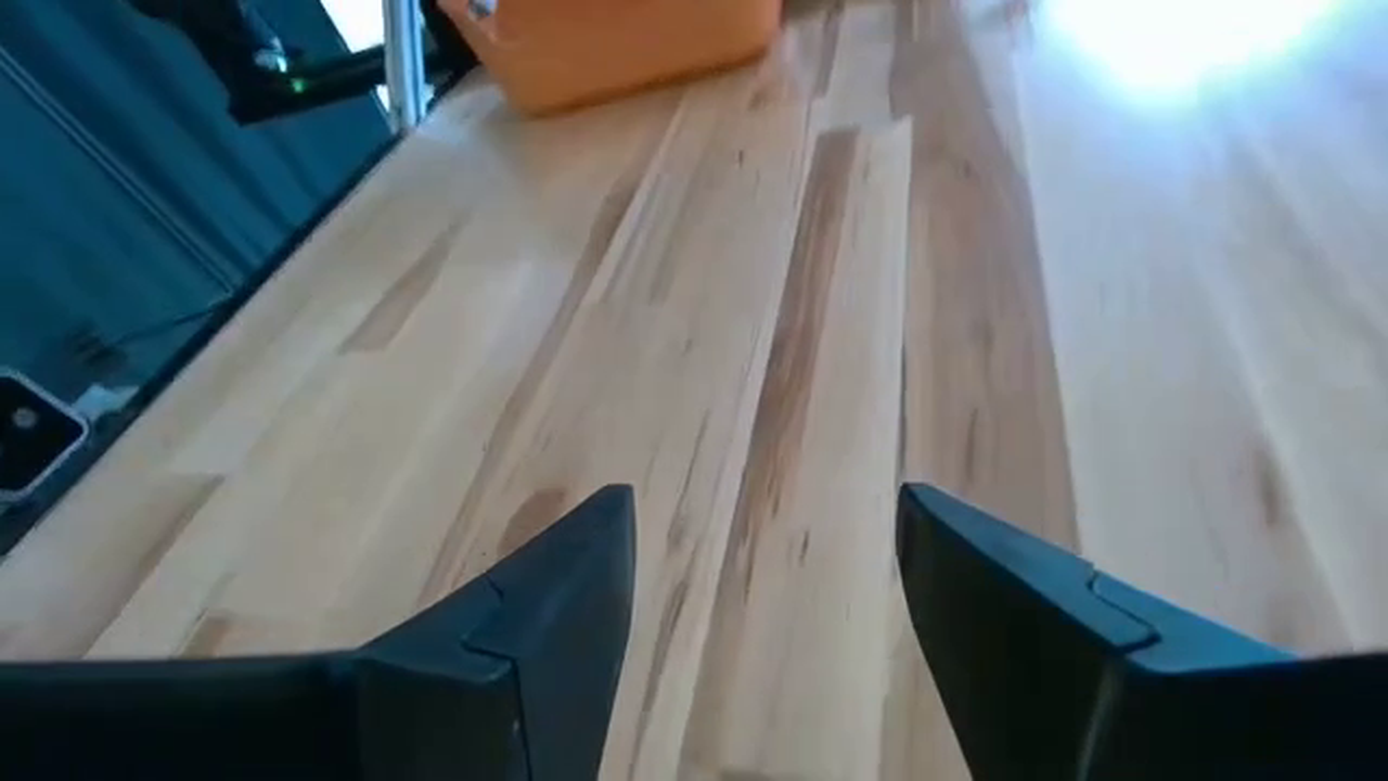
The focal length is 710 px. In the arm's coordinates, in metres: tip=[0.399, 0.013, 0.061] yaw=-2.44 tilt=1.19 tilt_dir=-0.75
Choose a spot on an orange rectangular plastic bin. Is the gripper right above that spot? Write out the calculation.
Orange rectangular plastic bin: at (571, 53)
Going straight down, the gripper lands at: (843, 698)
Gap right in the picture ≈ -0.102 m
Gap up in the picture ≈ 0.370 m
Picture right, in the arm's axes = (cos(yaw), sin(yaw)) = (cos(-2.44), sin(-2.44)) = (-0.764, -0.645)
Picture up, in the arm's axes = (-sin(yaw), cos(yaw)) = (0.645, -0.764)
Move = gap right · picture right + gap up · picture up = -0.102 · (-0.764, -0.645) + 0.370 · (0.645, -0.764) = (0.317, -0.217) m
Target = tip + move = (0.399, 0.013) + (0.317, -0.217) = (0.716, -0.204) m
Length of the move = √(0.317² + (-0.217)²) = 0.384 m
Lined up (within 0.02 m)? 0.384 ≥ 0.02, so no
